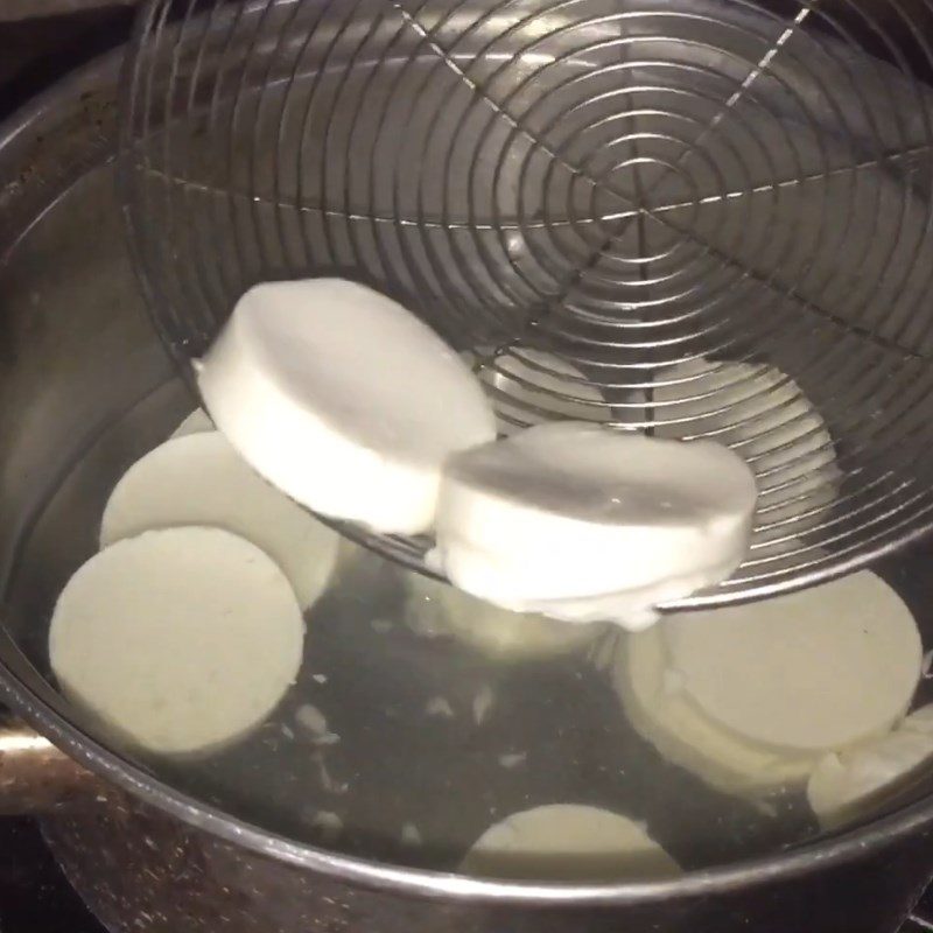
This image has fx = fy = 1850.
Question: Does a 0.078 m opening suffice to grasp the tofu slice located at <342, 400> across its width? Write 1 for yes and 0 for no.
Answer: 1

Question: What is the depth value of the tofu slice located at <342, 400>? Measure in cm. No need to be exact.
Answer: 39 cm

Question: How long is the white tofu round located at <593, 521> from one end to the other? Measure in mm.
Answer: 64 mm

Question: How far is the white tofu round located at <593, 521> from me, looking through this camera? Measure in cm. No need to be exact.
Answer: 36 cm

